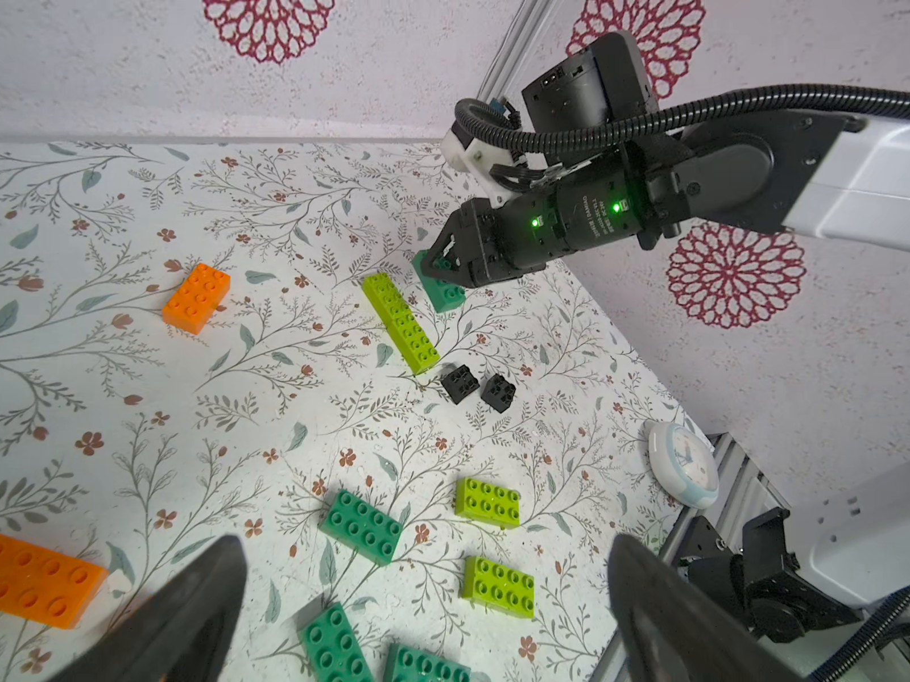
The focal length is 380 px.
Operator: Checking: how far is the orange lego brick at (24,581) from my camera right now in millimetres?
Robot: 227mm
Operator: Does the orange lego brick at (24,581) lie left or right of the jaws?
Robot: Left
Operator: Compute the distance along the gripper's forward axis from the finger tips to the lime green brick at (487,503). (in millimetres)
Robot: 204mm
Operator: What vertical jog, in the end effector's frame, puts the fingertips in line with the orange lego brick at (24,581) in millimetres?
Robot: Down: 137mm
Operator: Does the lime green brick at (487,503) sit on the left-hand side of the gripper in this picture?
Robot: No
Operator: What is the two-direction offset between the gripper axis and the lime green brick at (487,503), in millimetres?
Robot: Right: 54mm / down: 219mm
